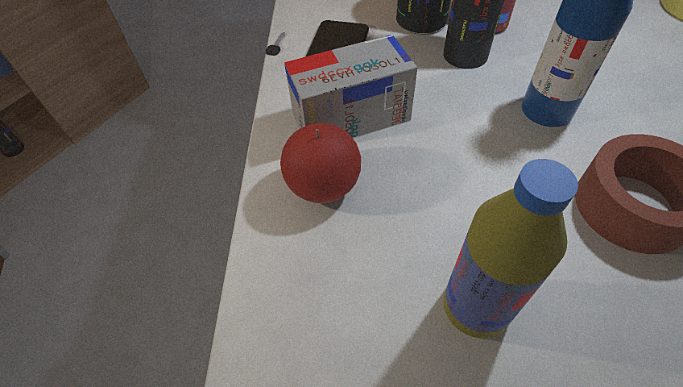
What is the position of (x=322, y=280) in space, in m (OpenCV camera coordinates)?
(-0.018, 0.081, 0.402)

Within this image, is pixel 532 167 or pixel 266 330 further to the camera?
pixel 266 330

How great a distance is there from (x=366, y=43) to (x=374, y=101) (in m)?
0.068

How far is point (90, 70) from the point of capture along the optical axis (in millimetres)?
1381

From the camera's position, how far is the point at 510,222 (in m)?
0.254

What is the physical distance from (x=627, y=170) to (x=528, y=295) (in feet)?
0.808

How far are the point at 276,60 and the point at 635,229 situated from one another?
1.517 feet

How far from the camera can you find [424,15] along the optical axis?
59.0 centimetres

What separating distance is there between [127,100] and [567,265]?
155.5 cm

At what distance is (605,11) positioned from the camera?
1.276ft

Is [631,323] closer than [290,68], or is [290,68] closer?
[631,323]

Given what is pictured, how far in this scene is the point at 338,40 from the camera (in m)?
0.603

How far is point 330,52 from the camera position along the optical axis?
0.475 m

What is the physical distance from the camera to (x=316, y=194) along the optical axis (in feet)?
1.350

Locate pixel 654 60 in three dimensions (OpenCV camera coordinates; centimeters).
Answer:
(41.0, -17.4, 56.6)

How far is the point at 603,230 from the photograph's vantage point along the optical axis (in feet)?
1.351

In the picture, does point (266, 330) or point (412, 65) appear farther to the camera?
point (412, 65)
